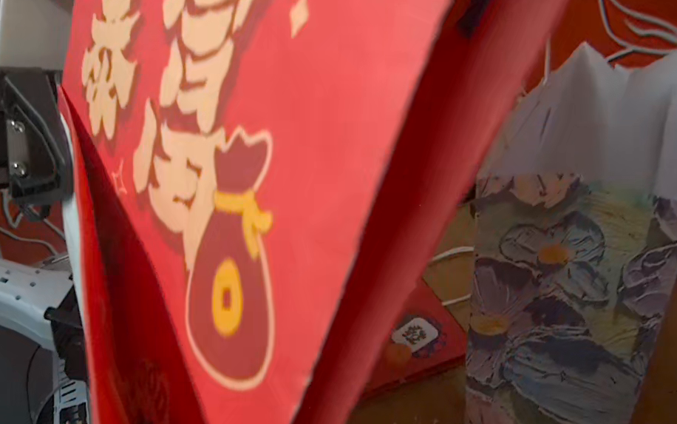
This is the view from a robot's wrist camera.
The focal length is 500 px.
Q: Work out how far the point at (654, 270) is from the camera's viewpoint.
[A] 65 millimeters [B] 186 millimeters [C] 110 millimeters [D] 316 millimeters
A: D
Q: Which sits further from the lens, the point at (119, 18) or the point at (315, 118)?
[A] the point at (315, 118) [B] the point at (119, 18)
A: B
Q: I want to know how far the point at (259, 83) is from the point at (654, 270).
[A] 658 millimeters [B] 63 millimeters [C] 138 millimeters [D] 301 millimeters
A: D
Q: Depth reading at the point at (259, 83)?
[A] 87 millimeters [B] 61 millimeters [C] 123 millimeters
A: A
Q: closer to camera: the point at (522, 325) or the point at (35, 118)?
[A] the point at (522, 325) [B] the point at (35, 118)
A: B
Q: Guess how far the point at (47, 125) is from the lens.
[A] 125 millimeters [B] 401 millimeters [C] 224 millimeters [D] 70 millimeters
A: C
